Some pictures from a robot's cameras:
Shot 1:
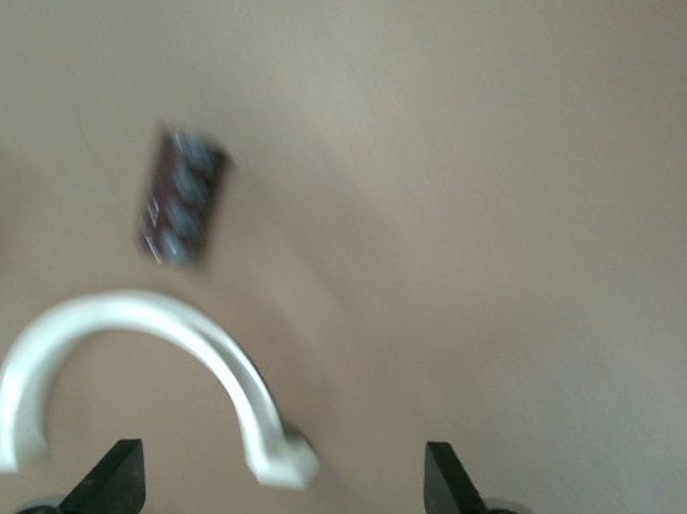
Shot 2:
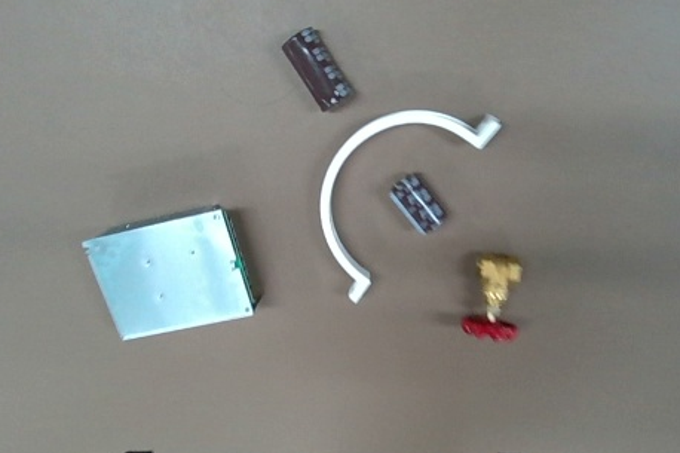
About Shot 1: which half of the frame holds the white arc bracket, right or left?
left
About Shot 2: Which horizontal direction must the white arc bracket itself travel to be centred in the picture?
left
